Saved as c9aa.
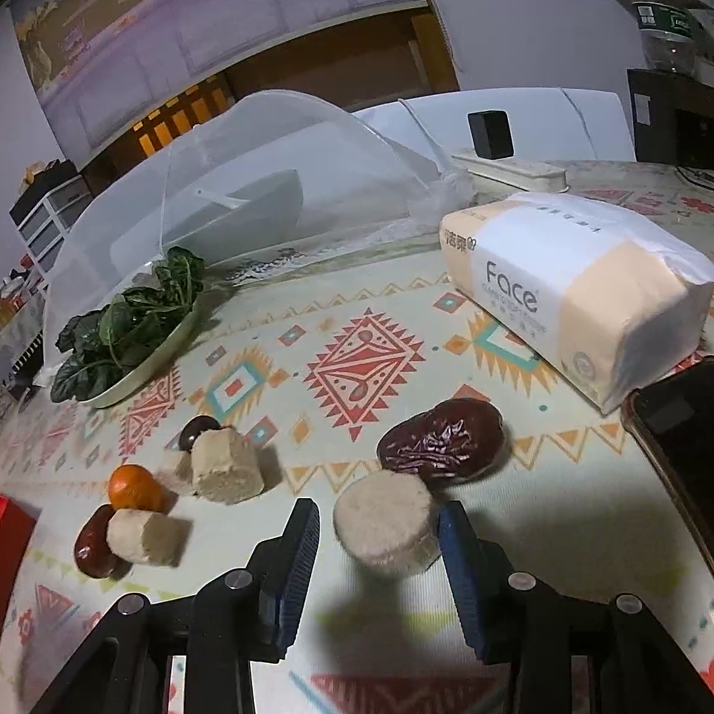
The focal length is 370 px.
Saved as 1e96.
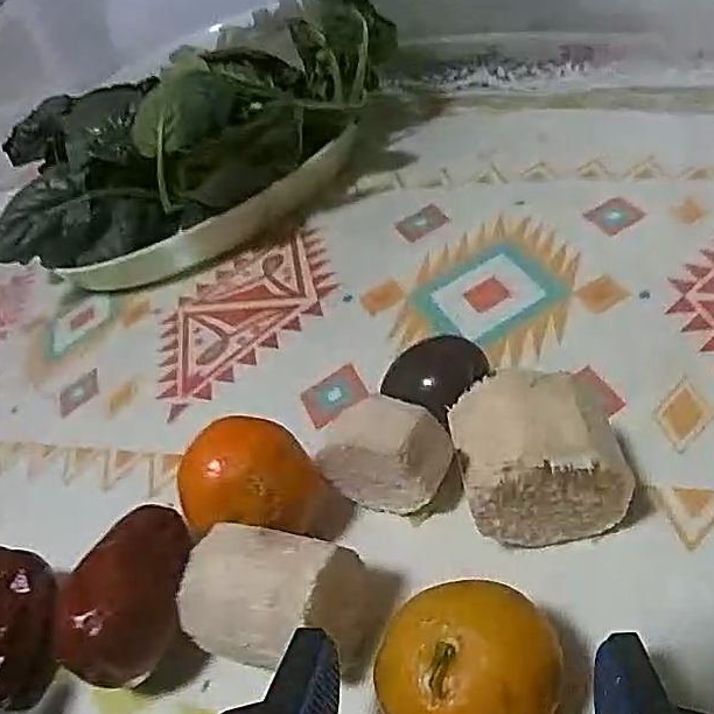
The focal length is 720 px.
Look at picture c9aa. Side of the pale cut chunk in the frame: left.
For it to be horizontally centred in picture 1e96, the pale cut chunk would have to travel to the left.
